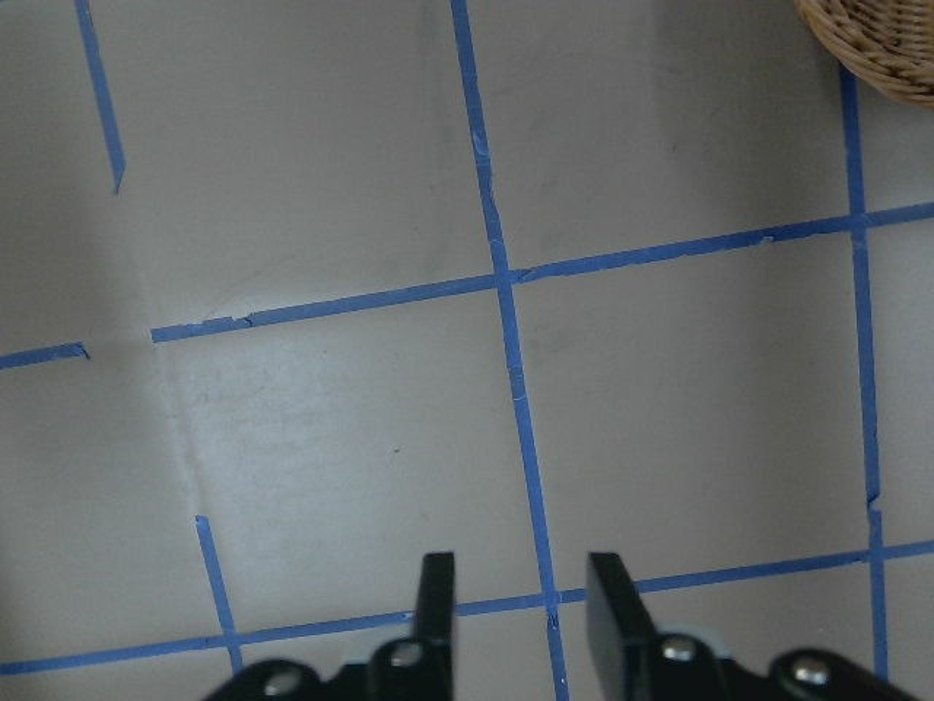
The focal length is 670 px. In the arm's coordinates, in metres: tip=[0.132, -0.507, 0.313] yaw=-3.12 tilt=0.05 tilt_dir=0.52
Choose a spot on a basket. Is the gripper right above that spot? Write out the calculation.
Basket: at (880, 25)
Spot straight below the gripper: (510, 380)
Error right in the image ~ 0.231 m
Error up in the image ~ 0.225 m
Image right, in the arm's axes = (cos(yaw), sin(yaw)) = (cos(-3.12), sin(-3.12)) = (-1.000, -0.022)
Image up, in the arm's axes = (-sin(yaw), cos(yaw)) = (0.022, -1.000)
Move = error right * image right + error up * image up = 0.231 * (-1.000, -0.022) + 0.225 * (0.022, -1.000) = (-0.226, -0.230) m
Goal = tip + move = (0.132, -0.507) + (-0.226, -0.230) = (-0.094, -0.737) m
Length of the move = sqrt((-0.226)**2 + (-0.230)**2) = 0.322 m
Lined up (within 0.02 m)? 0.322 >= 0.02, so no
